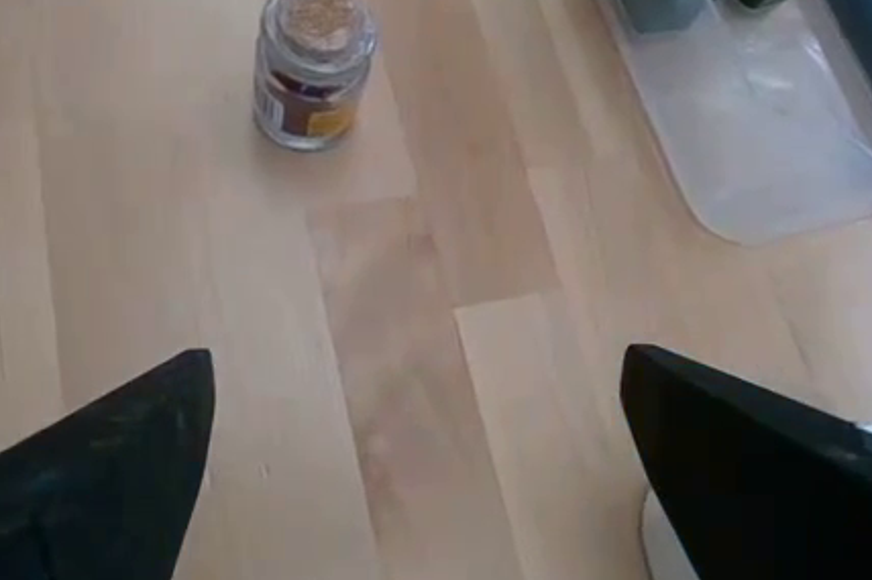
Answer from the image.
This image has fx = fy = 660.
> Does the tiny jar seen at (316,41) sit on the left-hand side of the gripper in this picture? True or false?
true
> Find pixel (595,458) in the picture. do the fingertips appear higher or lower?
higher
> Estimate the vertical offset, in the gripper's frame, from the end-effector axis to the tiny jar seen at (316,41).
up by 51 millimeters
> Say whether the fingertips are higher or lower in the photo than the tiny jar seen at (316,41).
lower
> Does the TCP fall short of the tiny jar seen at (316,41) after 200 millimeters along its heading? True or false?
false
